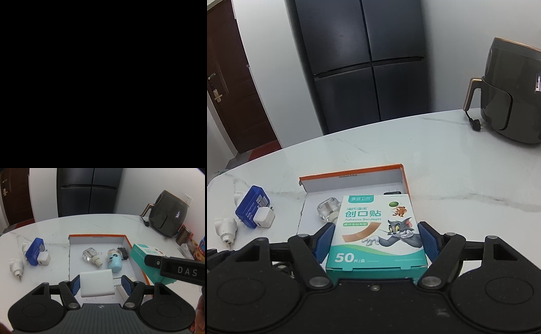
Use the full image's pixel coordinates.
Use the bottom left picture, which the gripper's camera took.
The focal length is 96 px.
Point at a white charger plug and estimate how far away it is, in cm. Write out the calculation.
Position in the image: (97, 283)
Edges: (95, 270), (98, 296)
Span in the image = √((98 - 95)² + (296 - 270)²) = 26 px
Physical span ≈ 3.7 cm
Depth = focal length × physical span / span in the image = 96 × 3.7 / 26 = 13.7 cm
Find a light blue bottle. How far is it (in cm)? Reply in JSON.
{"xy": [114, 262], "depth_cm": 29.1}
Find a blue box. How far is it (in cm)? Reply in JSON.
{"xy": [34, 251], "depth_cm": 25.5}
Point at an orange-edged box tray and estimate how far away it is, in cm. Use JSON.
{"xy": [97, 235], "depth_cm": 36.5}
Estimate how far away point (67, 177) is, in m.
0.801
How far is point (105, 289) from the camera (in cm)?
12.6
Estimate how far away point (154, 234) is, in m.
0.542
